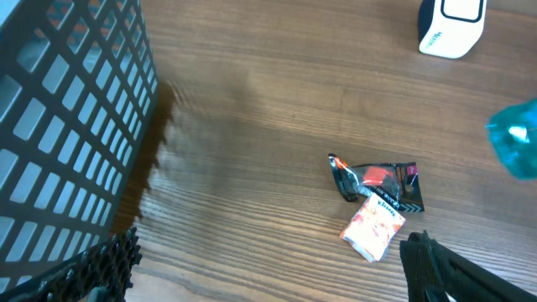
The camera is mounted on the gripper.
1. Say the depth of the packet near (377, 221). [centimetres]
Approximately 34.7cm.
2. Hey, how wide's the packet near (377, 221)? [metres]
Approximately 0.054m.
